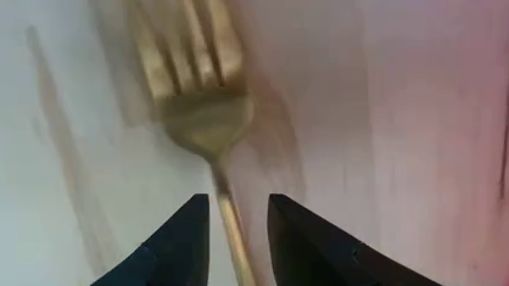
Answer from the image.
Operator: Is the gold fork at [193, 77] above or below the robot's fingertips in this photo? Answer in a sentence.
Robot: The gold fork at [193, 77] appears above the robot's fingertips in the photo.
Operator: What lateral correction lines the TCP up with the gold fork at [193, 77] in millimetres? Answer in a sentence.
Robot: For the fingers to line up with the gold fork at [193, 77], the hand should shift 16 mm left.
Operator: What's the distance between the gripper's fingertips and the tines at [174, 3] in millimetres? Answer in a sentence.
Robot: The separation between the fingertips and the tines at [174, 3] measures 62 mm.
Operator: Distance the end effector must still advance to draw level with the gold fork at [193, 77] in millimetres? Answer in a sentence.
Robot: Moving straight along its axis, the tool tip reaches the level of the gold fork at [193, 77] after 16 mm.
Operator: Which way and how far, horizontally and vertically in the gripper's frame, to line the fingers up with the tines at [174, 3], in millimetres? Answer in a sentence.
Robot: The alignment correction needed for the tines at [174, 3] in the gripper's own frame is 21 mm left and 56 mm up.
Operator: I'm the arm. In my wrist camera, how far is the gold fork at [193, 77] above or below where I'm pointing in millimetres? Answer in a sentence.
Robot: The tool-frame vertical offset from the gripper line to the gold fork at [193, 77] comes out to 36 mm up.
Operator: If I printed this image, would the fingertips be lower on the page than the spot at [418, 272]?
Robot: No.
